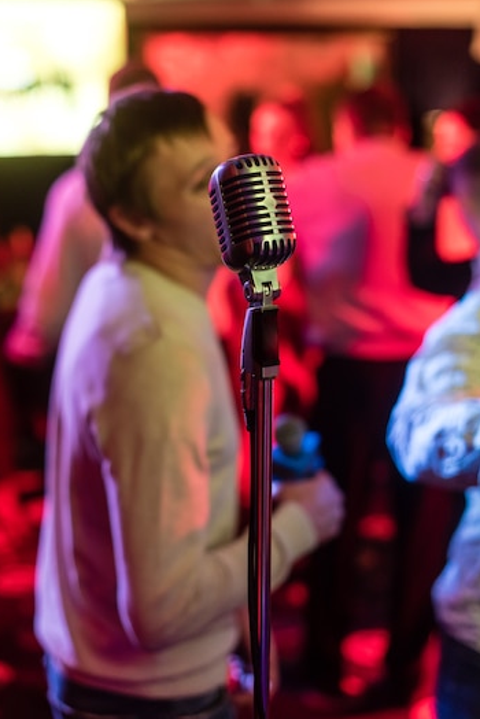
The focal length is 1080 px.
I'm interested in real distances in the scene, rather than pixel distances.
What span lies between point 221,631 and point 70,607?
20cm

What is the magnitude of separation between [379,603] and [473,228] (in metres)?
1.53

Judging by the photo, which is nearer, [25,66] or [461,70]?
[25,66]

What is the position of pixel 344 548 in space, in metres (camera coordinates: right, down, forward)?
(0.30, 0.53, 3.07)

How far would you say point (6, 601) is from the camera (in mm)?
3597

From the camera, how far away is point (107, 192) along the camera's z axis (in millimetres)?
1437

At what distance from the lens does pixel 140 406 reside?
4.17ft

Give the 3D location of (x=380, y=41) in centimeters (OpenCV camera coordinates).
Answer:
(86, -194, 662)

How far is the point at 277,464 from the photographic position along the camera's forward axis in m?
1.64

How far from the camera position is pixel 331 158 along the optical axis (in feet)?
10.8

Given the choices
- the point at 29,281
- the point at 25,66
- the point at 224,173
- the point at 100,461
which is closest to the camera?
the point at 224,173

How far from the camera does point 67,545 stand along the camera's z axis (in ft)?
4.71

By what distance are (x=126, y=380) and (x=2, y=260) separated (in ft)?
12.1

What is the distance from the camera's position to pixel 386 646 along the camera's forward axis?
3.19m

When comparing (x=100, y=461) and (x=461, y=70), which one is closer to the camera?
(x=100, y=461)

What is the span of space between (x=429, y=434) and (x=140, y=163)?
1.69ft

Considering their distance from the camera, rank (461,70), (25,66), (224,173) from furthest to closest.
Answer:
(461,70) > (25,66) > (224,173)

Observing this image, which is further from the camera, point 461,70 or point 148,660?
point 461,70

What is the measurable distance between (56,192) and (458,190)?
5.08ft

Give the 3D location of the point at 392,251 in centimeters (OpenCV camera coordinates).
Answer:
(44, -31, 314)

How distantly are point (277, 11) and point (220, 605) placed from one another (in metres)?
5.68

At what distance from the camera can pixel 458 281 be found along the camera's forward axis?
119 inches

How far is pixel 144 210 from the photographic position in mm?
1412
